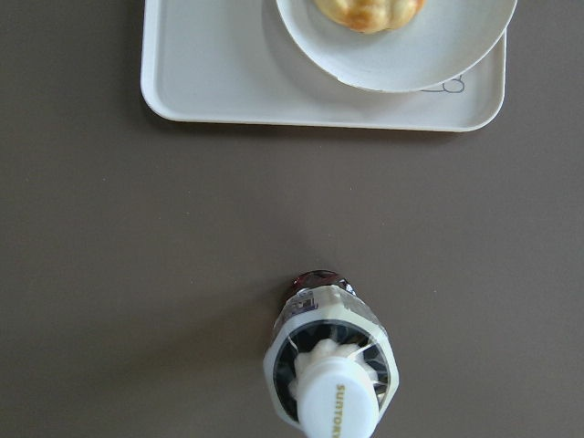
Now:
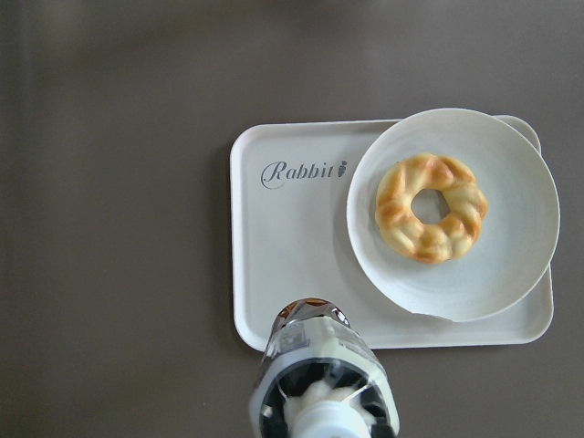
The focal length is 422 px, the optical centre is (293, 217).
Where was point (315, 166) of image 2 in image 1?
out of view
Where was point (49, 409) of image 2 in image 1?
out of view
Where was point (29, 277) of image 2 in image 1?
out of view
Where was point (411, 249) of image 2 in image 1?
[344, 8]
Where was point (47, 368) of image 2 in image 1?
out of view
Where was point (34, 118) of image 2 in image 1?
out of view
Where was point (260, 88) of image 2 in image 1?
out of view
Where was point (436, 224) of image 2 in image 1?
out of view
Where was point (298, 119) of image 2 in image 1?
out of view
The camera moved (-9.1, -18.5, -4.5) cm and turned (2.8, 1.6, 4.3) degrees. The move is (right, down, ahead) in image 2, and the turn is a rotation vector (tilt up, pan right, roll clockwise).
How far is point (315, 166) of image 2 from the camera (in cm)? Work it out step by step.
In image 1: out of view, so can't triangulate
Estimated depth ≈ 42.8 cm
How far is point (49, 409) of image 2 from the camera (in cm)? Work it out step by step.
In image 1: out of view, so can't triangulate
Estimated depth ≈ 41.7 cm
